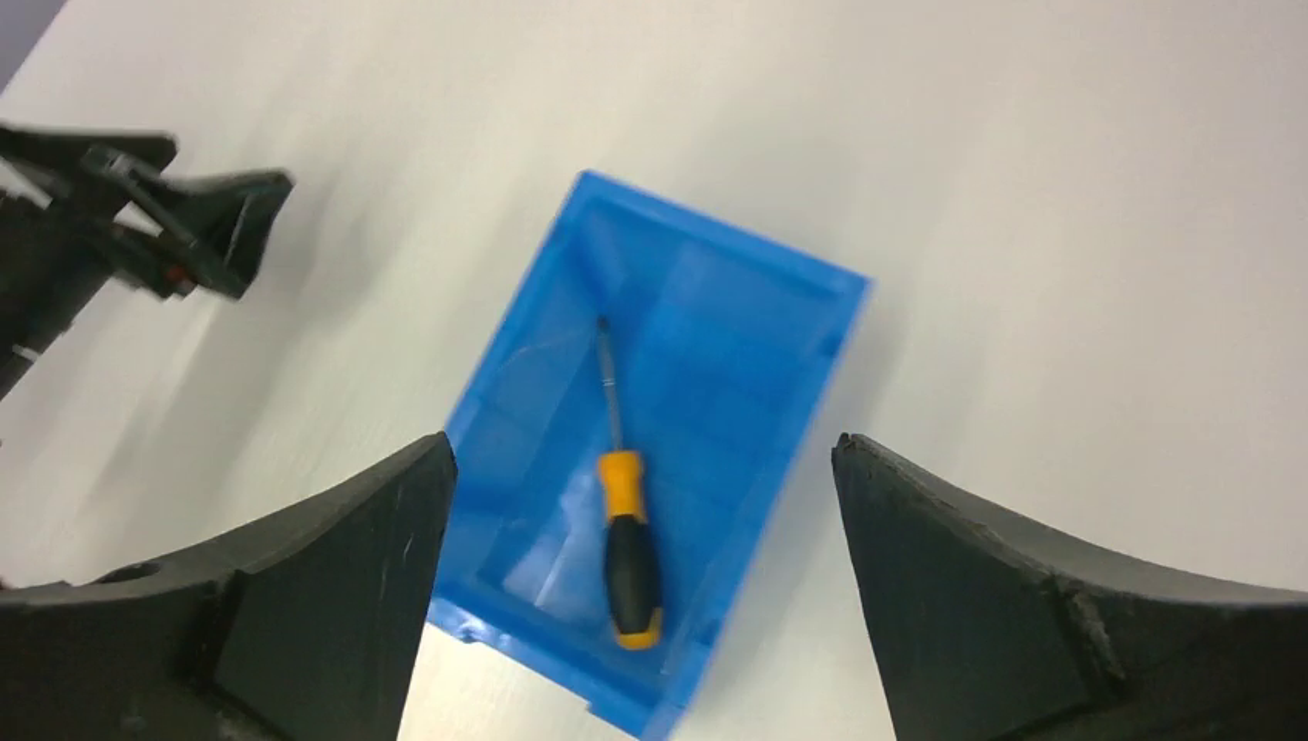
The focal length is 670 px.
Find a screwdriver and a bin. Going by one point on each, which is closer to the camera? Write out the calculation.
Screwdriver: pixel (628, 533), depth ≈ 36.0 cm
Bin: pixel (714, 235), depth ≈ 31.1 cm
Comparison: 31.1 < 36.0
Closer to the camera: bin
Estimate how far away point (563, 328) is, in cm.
35.4
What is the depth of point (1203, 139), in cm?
40.2
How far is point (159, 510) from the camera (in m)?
0.417
